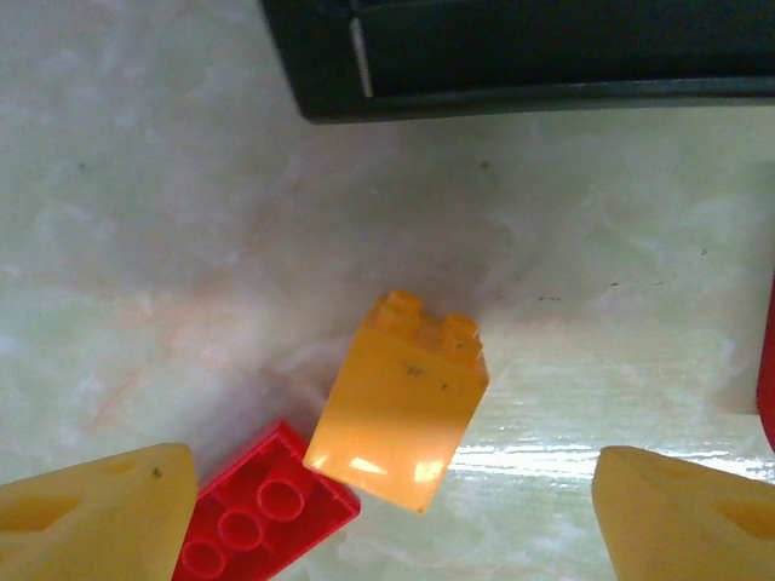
Q: In the camera image, which way does the gripper travel when it goes straight from the red brick at (260, 515) over to the orange brick at (396, 419): left or right?
(A) right (B) left
A: (A) right
Q: If a horizontal line swept up the image from its bottom edge, which would it touch first, the orange brick at (396, 419) or the red brick at (260, 515)?
(A) the orange brick (B) the red brick
A: (B) the red brick
Q: If you nudge a selection box from the orange brick at (396, 419) to the red brick at (260, 515) on this image using arrow keys, do you press left or right?
(A) right (B) left
A: (B) left
